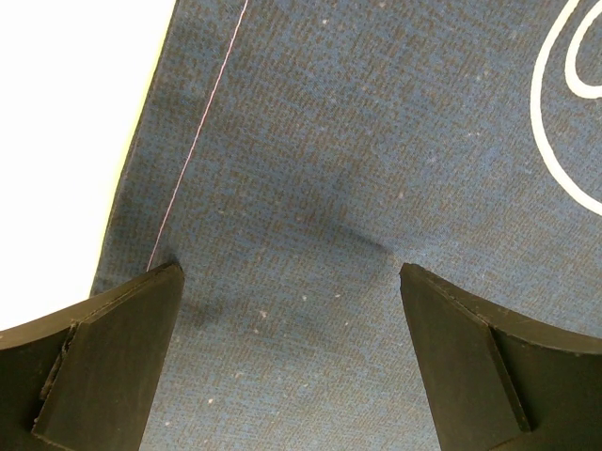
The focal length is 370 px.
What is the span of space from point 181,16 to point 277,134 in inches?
1.87

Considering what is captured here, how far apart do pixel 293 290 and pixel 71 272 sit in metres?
0.089

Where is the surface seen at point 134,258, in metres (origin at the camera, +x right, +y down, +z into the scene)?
(-0.067, 0.011, 0.144)

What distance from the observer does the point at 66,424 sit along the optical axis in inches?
3.07

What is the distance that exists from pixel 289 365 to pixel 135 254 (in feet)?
0.286

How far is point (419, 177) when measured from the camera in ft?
0.484

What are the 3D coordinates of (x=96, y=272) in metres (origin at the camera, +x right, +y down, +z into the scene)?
(-0.082, 0.017, 0.145)

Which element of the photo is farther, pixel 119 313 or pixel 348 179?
pixel 348 179

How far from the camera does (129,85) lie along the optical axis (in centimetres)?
12.1

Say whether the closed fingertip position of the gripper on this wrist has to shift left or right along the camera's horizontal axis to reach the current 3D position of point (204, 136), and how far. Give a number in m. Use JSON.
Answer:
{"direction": "left", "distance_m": 0.029}

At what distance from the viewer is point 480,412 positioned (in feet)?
0.279

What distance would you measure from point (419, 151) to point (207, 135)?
0.263 ft

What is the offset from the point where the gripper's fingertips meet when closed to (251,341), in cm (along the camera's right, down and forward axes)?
(-1.8, 3.4, 1.9)

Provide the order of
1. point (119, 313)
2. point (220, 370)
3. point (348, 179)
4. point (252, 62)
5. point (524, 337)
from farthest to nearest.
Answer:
point (220, 370)
point (348, 179)
point (252, 62)
point (119, 313)
point (524, 337)

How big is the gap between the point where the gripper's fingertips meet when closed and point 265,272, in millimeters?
12

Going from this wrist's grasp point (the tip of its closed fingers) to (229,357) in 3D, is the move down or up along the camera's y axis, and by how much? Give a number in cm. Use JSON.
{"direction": "down", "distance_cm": 4.3}

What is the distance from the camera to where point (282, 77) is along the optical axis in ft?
0.413

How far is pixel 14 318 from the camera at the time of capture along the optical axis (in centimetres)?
14.8

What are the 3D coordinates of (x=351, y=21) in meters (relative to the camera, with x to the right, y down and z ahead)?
(0.016, -0.070, 0.122)

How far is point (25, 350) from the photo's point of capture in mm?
67

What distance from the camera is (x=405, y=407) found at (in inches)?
7.85

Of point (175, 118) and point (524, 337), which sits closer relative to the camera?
point (524, 337)

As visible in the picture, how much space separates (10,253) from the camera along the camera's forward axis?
0.137m

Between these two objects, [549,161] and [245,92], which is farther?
[549,161]

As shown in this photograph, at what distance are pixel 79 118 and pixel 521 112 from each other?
6.38 inches

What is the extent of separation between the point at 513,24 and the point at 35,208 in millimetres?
184

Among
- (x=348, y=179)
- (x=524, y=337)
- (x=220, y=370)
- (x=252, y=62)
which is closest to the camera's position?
(x=524, y=337)
